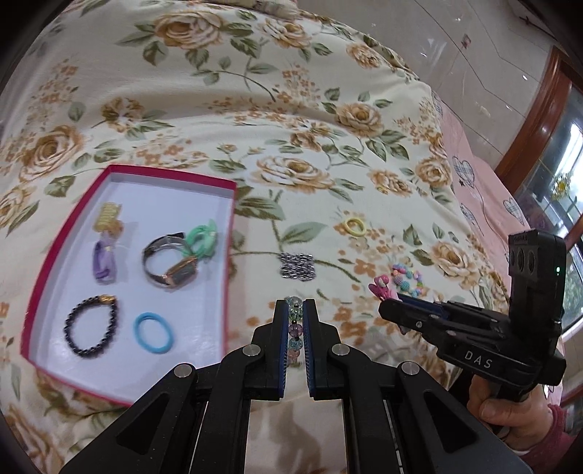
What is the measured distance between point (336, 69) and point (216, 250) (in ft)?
2.127

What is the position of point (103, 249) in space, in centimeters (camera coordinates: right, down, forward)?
(-20.4, 0.0, 17.4)

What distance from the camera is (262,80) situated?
1.472ft

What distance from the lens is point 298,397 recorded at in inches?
6.60

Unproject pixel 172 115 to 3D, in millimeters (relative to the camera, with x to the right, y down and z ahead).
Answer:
(-281, -307, 391)

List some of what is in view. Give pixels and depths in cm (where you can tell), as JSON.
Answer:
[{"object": "dark bead bracelet", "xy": [91, 328]}, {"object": "pink sheet", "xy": [485, 190], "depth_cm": 92.6}, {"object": "clear pastel bead bracelet", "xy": [294, 328]}, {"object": "floral quilt", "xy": [255, 120], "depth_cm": 48.3}, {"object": "red box", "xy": [227, 225], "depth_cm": 28.4}, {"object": "blue hair tie", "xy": [153, 333]}]

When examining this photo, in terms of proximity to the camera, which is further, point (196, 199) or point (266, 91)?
point (266, 91)

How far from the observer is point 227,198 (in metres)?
0.317

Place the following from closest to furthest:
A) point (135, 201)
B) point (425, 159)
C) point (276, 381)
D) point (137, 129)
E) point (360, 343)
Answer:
point (276, 381), point (360, 343), point (135, 201), point (137, 129), point (425, 159)

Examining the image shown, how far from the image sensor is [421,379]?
5.9 centimetres

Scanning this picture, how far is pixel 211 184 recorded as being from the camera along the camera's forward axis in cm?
30.3

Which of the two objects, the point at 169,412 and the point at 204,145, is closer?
the point at 169,412

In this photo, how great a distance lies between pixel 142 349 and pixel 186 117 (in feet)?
1.592

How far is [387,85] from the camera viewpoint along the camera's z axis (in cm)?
61.0

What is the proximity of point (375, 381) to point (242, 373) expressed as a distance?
45 mm

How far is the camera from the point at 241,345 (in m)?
0.196

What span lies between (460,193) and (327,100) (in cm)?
75.1

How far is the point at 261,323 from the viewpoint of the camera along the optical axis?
0.711ft
